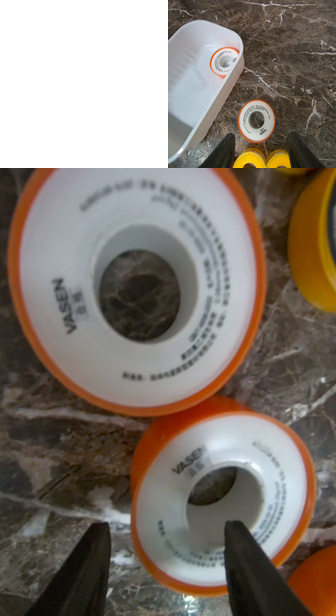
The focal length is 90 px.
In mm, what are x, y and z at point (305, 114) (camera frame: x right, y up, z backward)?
(115, -60, -189)

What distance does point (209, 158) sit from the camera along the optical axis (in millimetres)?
67

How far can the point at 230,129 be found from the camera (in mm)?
206

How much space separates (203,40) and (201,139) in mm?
221

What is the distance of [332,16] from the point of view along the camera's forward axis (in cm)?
25.3

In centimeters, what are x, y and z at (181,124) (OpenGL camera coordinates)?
(-15.3, -8.3, -22.4)

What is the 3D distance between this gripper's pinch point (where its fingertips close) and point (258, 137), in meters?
0.09

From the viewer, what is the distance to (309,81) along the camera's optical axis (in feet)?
0.68

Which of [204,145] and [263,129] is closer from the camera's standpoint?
[263,129]

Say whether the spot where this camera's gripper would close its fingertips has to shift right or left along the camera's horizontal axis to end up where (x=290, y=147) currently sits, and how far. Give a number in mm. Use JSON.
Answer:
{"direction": "right", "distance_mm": 25}

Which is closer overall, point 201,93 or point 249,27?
point 201,93

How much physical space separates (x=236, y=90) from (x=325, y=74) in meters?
0.21

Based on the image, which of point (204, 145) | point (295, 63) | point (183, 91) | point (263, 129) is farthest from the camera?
point (183, 91)

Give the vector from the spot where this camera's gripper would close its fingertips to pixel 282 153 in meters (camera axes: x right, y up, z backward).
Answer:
(0.044, -0.064, -0.068)

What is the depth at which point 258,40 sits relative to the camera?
266 mm

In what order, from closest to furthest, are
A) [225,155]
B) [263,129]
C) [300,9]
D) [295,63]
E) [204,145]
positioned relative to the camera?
[225,155] < [263,129] < [204,145] < [295,63] < [300,9]

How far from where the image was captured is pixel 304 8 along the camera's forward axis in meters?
0.28

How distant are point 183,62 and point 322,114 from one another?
0.34 m

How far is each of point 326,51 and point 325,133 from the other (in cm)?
18.2

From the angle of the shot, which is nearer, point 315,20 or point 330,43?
point 330,43

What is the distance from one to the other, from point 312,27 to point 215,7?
1.064 feet

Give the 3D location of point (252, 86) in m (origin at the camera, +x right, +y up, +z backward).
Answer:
(0.003, -0.006, -0.227)

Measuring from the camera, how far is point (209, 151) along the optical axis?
0.20 m

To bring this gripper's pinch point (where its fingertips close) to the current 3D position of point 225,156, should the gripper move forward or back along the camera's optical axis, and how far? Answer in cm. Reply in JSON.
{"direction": "back", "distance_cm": 1.9}

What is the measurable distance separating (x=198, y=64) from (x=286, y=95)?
0.788ft

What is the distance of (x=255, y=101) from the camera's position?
19.1cm

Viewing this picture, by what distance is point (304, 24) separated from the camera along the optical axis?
26.0 centimetres
